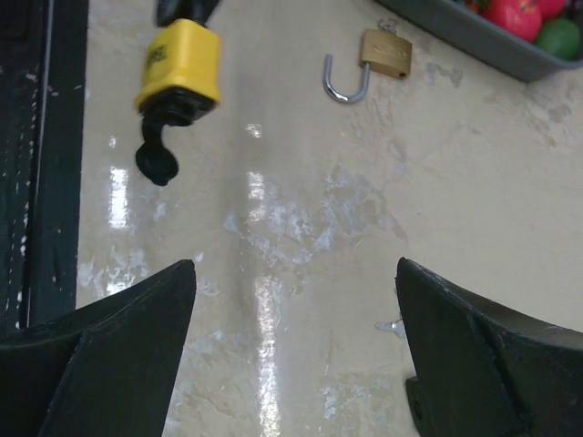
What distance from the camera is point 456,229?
16.89 inches

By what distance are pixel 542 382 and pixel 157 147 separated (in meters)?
0.184

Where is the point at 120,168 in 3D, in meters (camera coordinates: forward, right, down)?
(0.351, -0.176, -0.054)

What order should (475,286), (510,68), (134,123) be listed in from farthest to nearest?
(510,68) → (475,286) → (134,123)

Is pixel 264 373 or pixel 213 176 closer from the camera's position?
pixel 264 373

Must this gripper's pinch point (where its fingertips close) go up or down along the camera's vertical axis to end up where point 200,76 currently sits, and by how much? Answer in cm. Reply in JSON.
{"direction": "up", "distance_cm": 8.5}

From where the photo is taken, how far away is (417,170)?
43.5 centimetres

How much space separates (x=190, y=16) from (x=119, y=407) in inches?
7.04

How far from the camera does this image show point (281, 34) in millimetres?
434

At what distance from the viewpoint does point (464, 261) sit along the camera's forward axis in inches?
16.57

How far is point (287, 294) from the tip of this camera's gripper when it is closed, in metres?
0.219

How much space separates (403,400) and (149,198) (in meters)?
0.327

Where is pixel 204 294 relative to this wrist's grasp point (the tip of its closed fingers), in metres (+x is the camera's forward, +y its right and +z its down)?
(0.193, -0.089, 0.050)

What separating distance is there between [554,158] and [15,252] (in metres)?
0.644

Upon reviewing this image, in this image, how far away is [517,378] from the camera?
6.7cm

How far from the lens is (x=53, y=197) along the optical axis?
33.1 cm

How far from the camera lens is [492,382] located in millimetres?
76

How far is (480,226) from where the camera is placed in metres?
0.438

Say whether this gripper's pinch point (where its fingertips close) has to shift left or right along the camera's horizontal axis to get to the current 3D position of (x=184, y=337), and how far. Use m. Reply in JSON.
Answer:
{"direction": "left", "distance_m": 0.041}

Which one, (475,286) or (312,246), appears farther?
(475,286)

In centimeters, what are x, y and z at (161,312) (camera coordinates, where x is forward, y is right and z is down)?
(11.1, -4.3, 2.8)

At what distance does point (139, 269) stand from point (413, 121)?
1.179 feet

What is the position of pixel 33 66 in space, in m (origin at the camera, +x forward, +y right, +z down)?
(0.351, -0.263, -0.156)

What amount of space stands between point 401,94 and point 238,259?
0.295 metres

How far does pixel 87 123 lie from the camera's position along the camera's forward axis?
1.160 ft

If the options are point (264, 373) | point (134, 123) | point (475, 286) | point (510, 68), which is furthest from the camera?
point (510, 68)

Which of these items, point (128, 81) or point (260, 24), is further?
point (260, 24)
